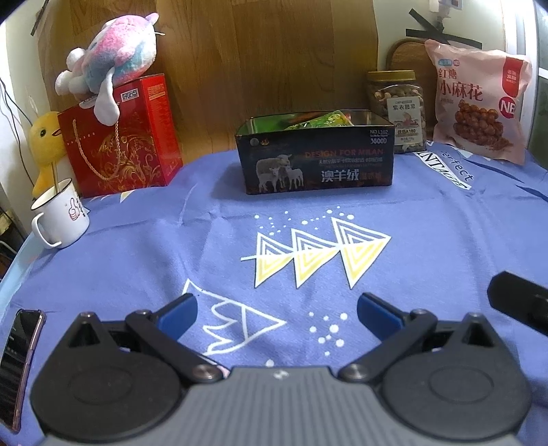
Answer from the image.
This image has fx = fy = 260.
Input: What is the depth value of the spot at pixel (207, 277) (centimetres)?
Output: approximately 22.6 centimetres
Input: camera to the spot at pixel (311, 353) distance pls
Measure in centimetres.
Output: approximately 16.4 centimetres
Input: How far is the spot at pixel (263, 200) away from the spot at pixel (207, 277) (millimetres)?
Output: approximately 131 millimetres
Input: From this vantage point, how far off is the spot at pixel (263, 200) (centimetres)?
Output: approximately 31.6 centimetres
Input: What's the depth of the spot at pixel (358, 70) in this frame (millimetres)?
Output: approximately 404 millimetres
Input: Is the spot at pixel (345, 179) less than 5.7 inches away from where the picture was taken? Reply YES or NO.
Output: NO
